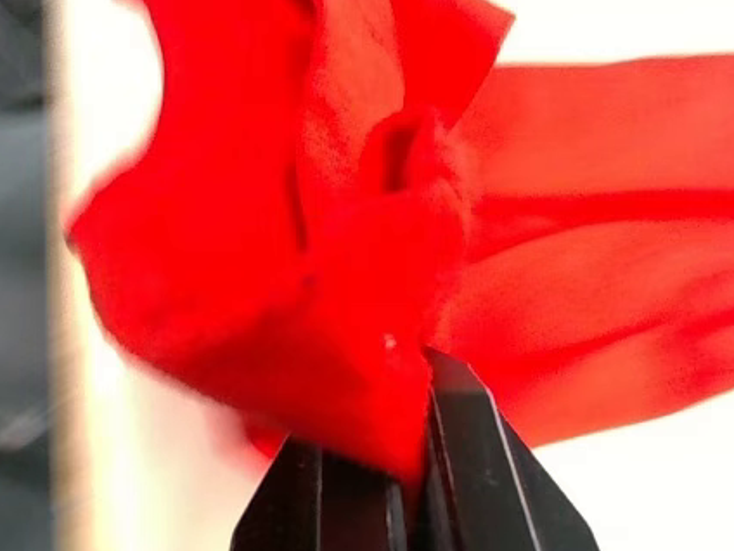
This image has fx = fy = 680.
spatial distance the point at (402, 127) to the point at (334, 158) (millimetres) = 15
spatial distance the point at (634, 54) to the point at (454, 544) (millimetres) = 260
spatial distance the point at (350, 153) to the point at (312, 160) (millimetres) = 6
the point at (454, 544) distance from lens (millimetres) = 60
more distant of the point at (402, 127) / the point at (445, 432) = point at (402, 127)
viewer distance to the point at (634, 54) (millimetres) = 273
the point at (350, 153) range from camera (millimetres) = 86
